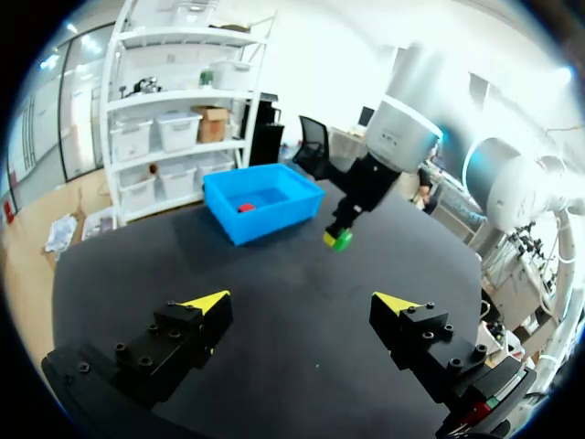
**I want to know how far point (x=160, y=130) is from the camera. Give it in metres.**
0.914 metres

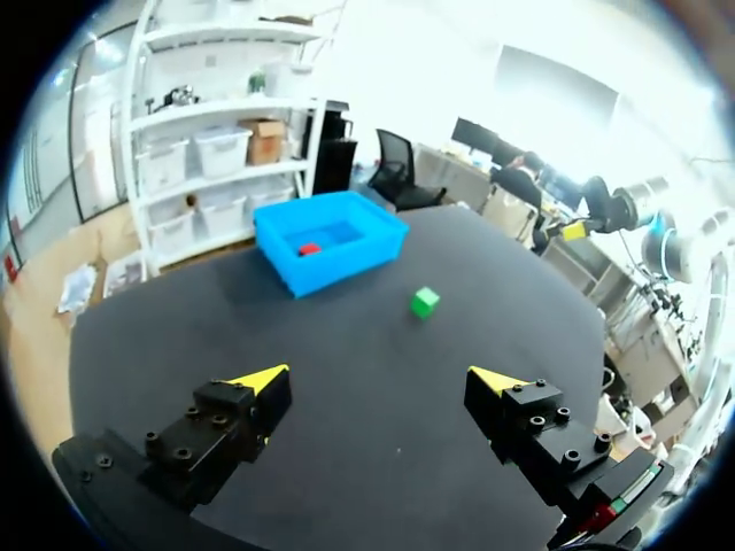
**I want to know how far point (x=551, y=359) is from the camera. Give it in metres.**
0.360 metres

